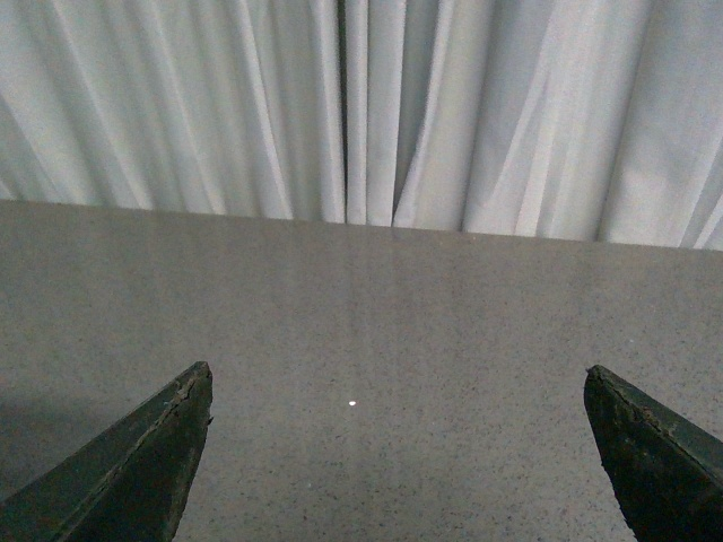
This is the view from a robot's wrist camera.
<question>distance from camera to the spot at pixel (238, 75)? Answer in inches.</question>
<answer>Maybe 24.1 inches.</answer>
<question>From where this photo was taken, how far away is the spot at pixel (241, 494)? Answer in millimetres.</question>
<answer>It's 321 millimetres away.</answer>
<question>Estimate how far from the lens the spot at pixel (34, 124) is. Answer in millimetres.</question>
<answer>It's 715 millimetres away.</answer>
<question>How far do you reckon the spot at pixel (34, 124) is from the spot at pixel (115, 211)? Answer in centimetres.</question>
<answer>Close to 17.7 centimetres.</answer>
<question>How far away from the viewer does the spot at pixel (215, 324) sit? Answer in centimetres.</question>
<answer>It's 49.1 centimetres away.</answer>
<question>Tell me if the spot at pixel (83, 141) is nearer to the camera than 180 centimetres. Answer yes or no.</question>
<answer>Yes</answer>
